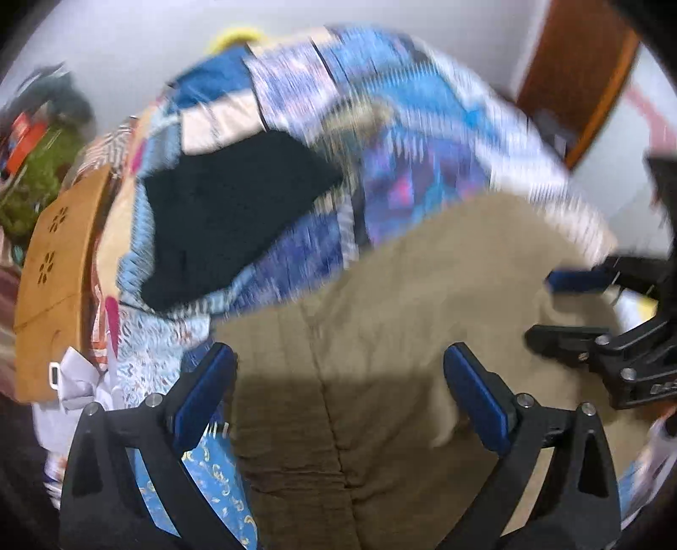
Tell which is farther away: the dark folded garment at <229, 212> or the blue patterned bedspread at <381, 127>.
The dark folded garment is more distant.
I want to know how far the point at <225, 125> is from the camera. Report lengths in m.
Its depth is about 0.398 m.
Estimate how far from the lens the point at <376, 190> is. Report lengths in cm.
About 21.1 cm.
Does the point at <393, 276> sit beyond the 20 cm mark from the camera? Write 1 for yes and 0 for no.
0
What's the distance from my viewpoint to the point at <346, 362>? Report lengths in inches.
It's roughly 4.7 in from the lens.
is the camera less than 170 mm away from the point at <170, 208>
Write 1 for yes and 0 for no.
0
